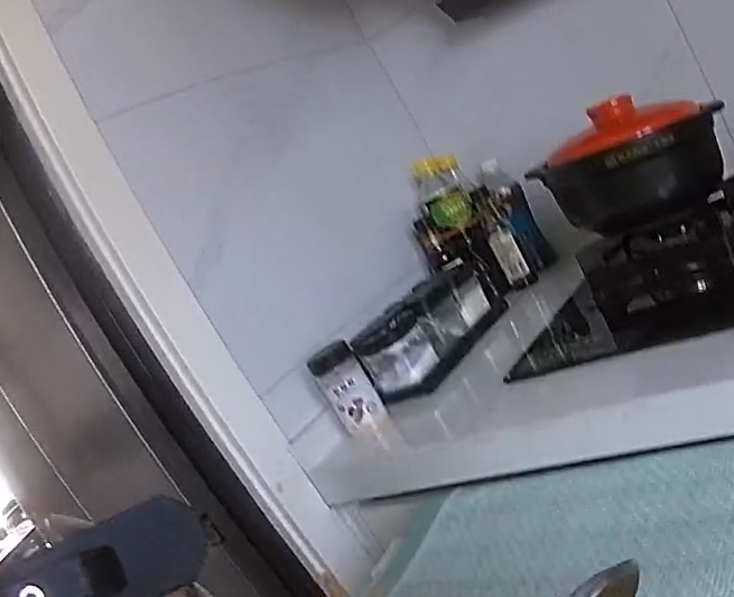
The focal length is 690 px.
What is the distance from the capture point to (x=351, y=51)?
1.128 metres

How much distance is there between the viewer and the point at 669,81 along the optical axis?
0.926 metres

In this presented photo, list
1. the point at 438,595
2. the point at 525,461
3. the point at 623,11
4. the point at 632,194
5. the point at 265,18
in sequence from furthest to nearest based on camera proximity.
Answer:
1. the point at 265,18
2. the point at 623,11
3. the point at 632,194
4. the point at 525,461
5. the point at 438,595

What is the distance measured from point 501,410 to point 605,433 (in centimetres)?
13.0

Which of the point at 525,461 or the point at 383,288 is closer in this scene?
the point at 525,461

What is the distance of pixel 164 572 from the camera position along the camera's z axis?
123 mm

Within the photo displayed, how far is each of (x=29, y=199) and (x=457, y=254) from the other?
0.623 meters

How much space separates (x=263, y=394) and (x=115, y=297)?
0.210 meters

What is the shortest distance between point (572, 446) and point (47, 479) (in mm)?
1058

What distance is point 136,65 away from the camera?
32.14 inches

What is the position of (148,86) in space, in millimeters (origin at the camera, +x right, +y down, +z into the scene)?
(-281, -279, 822)

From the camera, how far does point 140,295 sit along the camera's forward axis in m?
0.731

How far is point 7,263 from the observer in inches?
35.07

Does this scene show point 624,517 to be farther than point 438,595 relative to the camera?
No

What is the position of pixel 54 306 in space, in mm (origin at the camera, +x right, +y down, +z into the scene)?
(-417, -14, 859)

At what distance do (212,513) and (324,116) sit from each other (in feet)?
1.939

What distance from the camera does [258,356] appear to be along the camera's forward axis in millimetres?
814

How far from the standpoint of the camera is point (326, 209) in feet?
3.204

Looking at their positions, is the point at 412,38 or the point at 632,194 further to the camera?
the point at 412,38

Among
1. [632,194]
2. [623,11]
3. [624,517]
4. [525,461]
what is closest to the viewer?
[624,517]

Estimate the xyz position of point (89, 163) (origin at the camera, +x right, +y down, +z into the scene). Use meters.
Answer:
(-0.313, -0.167, 0.727)

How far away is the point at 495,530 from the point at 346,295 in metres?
0.457

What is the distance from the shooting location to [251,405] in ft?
2.560
